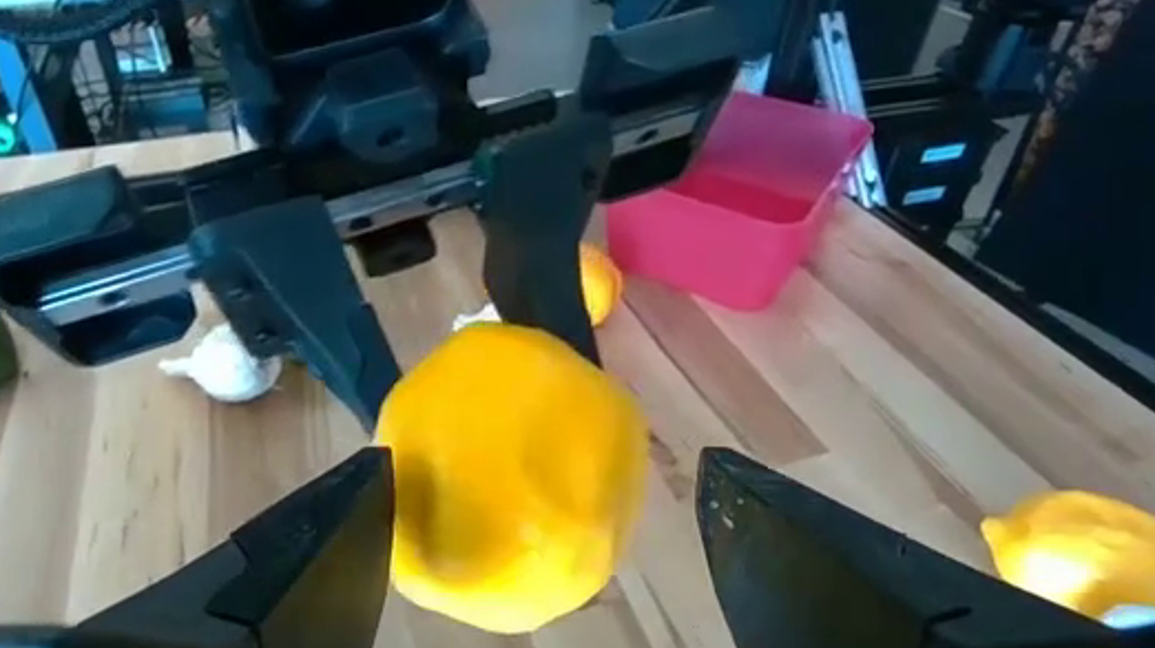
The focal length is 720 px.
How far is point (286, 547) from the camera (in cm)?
7.1
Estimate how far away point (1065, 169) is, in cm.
184.7
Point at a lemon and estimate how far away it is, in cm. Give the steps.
Location: (514, 476)
Endpoints: (449, 618), (556, 339)
Size in the image = sqrt((556 - 449)^2 + (618 - 339)^2) = 299 px
Real size ≈ 4.9 cm
Depth = focal length * real size / size in the image = 720 * 4.9 / 299 = 11.8 cm
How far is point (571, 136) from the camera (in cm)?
16.3
